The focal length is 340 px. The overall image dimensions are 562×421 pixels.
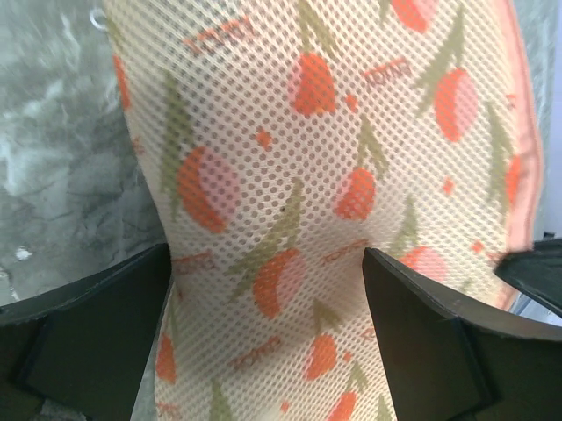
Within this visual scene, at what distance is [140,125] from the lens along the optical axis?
0.115m

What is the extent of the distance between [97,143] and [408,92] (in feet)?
0.445

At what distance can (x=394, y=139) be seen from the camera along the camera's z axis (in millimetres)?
151

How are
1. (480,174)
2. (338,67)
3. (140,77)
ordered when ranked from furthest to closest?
1. (480,174)
2. (338,67)
3. (140,77)

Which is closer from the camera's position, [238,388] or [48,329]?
[48,329]

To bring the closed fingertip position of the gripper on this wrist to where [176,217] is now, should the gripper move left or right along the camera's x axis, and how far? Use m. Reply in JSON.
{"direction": "left", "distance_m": 0.030}

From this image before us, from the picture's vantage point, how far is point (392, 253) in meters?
0.166

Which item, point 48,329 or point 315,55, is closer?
point 48,329

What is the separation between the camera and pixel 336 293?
15.7cm

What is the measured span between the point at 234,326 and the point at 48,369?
0.226 ft

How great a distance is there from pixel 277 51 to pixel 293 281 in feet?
0.284

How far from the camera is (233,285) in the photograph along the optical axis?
5.04 inches

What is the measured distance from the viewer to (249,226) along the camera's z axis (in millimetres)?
124

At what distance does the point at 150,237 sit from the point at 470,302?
0.440 feet

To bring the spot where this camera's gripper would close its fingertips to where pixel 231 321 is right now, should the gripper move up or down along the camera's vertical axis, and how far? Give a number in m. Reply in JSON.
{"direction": "down", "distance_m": 0.024}

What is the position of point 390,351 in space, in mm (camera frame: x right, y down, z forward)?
(36, 46, 112)

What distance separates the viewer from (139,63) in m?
0.110

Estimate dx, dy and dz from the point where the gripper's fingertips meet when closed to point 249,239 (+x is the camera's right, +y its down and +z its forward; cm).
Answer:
(-0.5, -0.8, -2.5)

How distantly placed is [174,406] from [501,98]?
0.628 feet

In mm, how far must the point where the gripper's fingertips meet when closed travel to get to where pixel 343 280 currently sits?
38

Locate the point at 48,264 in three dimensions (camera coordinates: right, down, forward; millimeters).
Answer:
(-95, 21, 140)

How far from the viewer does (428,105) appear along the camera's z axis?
0.505ft

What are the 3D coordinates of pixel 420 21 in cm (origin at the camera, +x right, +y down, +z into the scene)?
(6.1, -8.3, 14.8)

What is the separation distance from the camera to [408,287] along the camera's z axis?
3.86 inches

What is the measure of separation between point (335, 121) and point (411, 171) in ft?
0.156

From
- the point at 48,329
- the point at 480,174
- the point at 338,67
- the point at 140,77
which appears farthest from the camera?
the point at 480,174

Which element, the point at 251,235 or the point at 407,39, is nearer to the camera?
the point at 251,235
